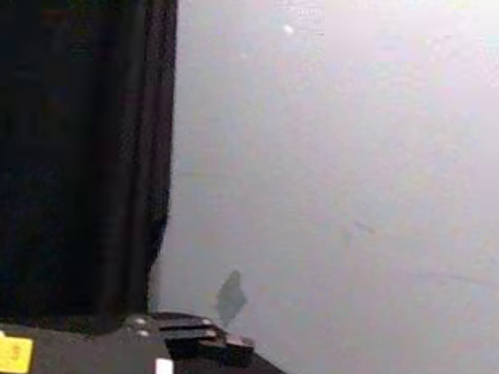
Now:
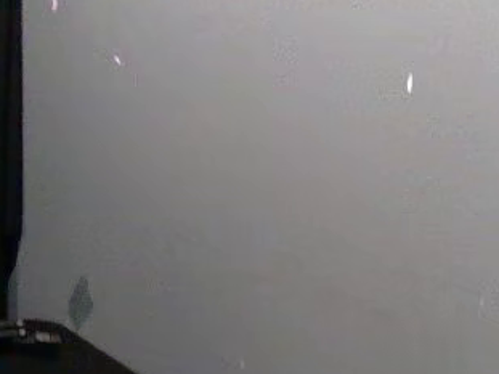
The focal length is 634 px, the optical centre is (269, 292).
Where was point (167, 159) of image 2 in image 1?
[346, 139]
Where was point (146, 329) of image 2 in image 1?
[309, 332]
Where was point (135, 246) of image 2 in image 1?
[300, 238]
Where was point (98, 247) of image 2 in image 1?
[255, 239]
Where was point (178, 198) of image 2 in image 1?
[358, 183]
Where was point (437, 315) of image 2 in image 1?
out of view
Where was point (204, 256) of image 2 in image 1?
[389, 250]
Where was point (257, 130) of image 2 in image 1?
[470, 101]
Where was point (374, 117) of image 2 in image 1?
out of view
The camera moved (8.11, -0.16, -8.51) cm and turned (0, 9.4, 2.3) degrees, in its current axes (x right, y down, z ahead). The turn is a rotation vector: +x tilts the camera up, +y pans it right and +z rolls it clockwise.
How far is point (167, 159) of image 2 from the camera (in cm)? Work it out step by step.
Match in image 1: (346, 139)
Lens distortion: small
Without the rotation = (346, 139) rotated by (0, -9.4, -2.3) degrees = (235, 139)
Disparity in x = 235 − 167 = 68 px
Pixels from centre = 235 − 269 = -34 px
Depth = (focal length × move right − pixels from centre × move ahead) / disparity = (634 × 8.11 − (-34) × (-8.51)) / 68 = (5141.74 − 289.34) / 68 = 4852.4 / 68 = 71.4 cm
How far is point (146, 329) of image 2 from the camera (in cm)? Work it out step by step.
Match in image 1: (309, 332)
Lens distortion: small
Without the rotation = (309, 332) rotated by (0, -9.4, -2.3) degrees = (206, 333)
Disparity in x = 206 − 146 = 60 px
Pixels from centre = 206 − 269 = -63 px
Depth = (focal length × move right − pixels from centre × move ahead) / disparity = (634 × 8.11 − (-63) × (-8.51)) / 60 = (5141.74 − 536.13) / 60 = 4605.61 / 60 = 76.8 cm
